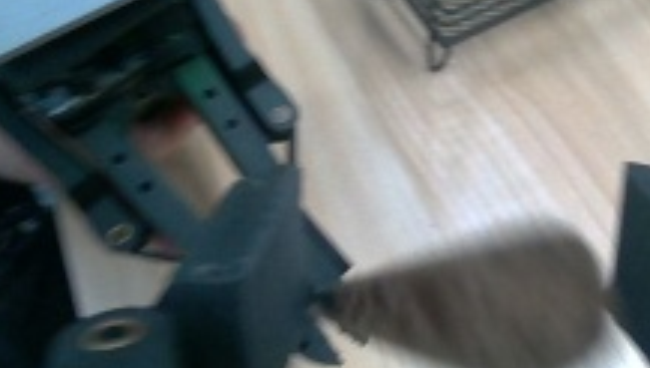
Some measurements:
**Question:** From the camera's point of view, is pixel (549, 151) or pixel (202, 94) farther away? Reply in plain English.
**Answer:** I think pixel (549, 151).

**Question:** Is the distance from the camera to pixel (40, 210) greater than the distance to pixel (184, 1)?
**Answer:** Yes.

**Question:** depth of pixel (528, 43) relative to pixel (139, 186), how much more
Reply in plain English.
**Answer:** I'd say 5.8 inches.

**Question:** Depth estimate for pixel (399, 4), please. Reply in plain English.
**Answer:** Pixel (399, 4) sits about 14.1 inches away.

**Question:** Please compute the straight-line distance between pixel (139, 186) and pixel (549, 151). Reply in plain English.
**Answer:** About 7.7 inches.

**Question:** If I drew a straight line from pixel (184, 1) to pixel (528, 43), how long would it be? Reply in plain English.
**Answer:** ~8.2 inches

